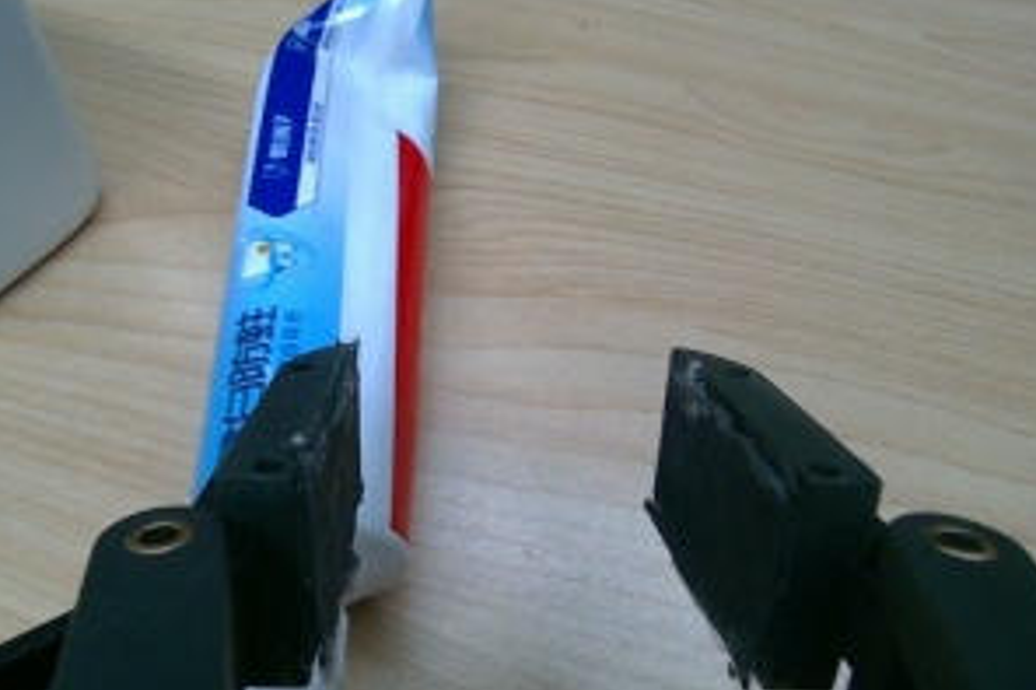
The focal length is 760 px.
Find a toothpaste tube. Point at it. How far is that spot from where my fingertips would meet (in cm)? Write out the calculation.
Where the fingertips would meet: pixel (510, 425), depth ≈ 11.2 cm
Toothpaste tube: pixel (323, 281), depth ≈ 14.4 cm
Ahead = object depth - fingertip depth = 14.4 - 11.2 = 3.2 cm
Right of the fingertips ≈ -3.3 cm
Down from the fingertips ≈ -2.5 cm
Distance = sqrt(ahead^2 + right^2 + down^2) = sqrt(3.2^2 + (-3.3)^2 + (-2.5)^2) = 5.2 cm
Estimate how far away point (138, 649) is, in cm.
5.6
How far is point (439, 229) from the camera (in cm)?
20.1
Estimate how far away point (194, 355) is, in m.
0.177
